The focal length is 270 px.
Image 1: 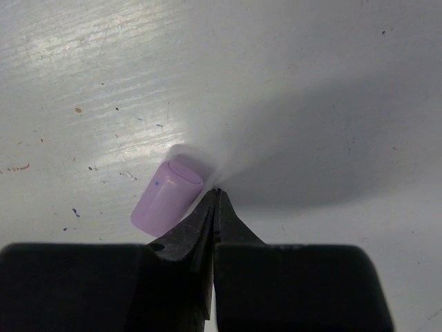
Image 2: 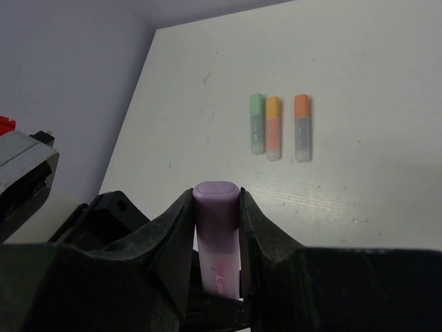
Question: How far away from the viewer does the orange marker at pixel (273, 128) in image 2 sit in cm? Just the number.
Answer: 48.1

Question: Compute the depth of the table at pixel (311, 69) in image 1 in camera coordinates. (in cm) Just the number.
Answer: 12.0

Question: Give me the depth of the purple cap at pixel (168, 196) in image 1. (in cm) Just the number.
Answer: 13.4

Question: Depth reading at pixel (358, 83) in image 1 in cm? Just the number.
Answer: 12.1

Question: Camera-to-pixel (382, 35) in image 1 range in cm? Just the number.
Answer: 11.3

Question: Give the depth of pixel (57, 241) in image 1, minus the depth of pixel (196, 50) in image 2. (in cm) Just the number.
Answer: -50.1

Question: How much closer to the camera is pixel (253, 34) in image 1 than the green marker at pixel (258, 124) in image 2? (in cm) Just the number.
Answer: 38.5

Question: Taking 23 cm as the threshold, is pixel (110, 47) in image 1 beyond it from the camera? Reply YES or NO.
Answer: NO

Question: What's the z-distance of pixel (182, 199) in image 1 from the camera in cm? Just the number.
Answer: 13.6

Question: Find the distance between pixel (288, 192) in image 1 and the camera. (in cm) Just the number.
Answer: 14.8

